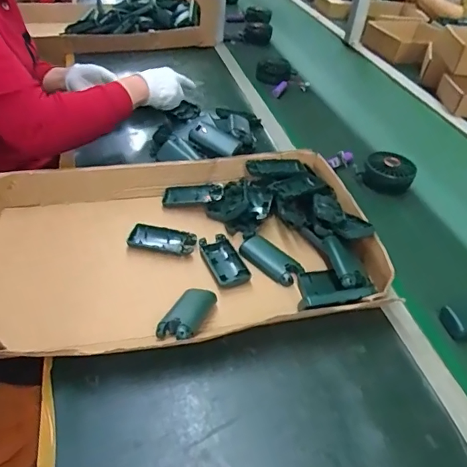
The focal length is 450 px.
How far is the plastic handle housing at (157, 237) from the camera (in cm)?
64.4
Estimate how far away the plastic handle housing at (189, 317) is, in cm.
52.5
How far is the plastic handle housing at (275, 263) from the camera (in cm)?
61.5
